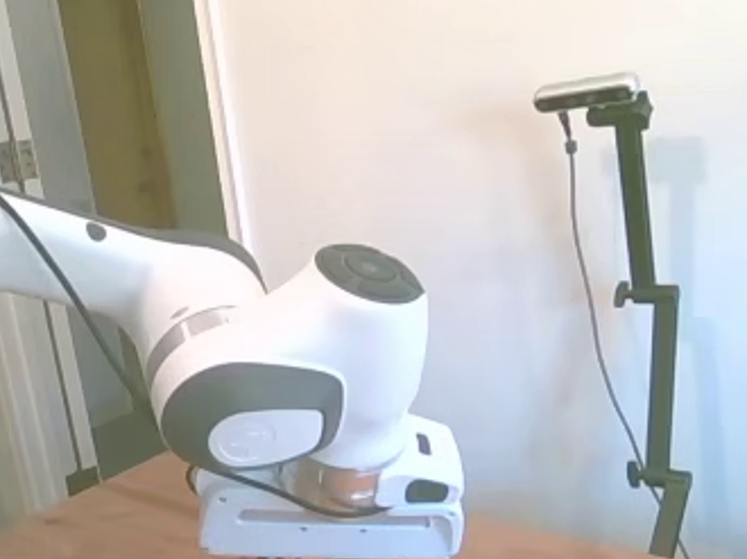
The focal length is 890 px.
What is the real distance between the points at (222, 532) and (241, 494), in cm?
4.2
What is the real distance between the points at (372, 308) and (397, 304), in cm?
1.6
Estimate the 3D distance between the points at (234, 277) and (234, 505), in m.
0.169
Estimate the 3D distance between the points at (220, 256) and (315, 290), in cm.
10.2
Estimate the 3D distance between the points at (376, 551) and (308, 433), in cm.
17.7
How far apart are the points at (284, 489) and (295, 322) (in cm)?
16.1
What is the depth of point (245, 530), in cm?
65.5
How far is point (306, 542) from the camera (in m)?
0.664
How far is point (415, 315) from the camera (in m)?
0.535
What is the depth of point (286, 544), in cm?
66.4
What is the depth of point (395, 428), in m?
0.584
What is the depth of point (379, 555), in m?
0.675
